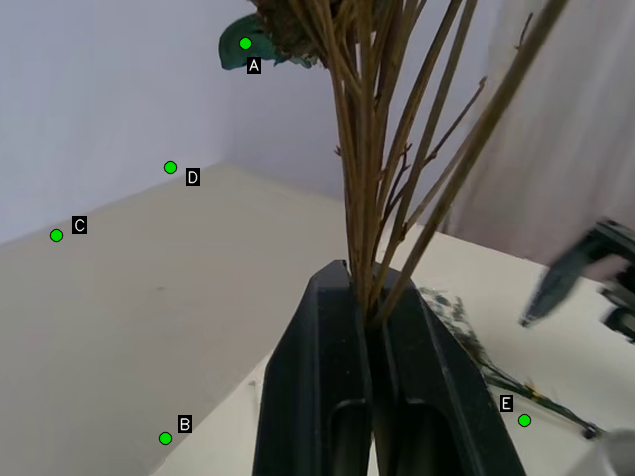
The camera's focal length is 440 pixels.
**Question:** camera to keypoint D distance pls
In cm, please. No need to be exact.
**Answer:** 78 cm

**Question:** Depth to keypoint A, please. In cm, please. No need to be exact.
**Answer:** 9 cm

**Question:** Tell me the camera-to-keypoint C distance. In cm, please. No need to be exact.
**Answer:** 62 cm

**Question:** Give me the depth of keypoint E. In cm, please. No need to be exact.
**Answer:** 39 cm

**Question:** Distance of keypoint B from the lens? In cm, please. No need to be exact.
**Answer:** 35 cm

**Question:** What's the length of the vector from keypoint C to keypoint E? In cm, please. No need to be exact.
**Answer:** 62 cm

